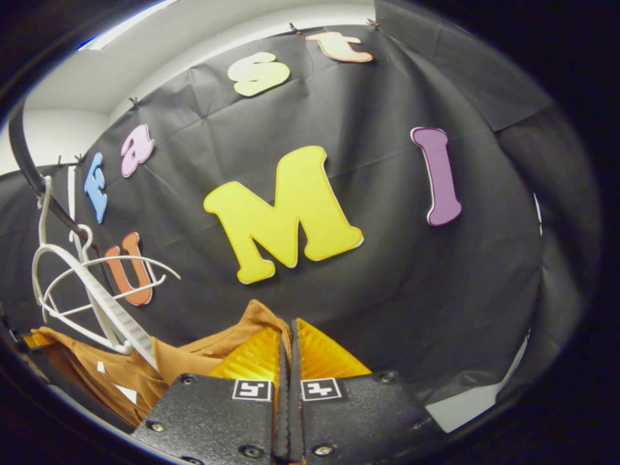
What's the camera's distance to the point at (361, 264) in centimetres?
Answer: 51.1 cm
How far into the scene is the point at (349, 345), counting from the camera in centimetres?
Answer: 52.6 cm
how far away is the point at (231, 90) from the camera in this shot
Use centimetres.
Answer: 54.8 cm
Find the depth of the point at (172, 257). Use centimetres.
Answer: 58.1 cm
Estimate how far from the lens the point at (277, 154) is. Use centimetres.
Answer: 53.3 cm
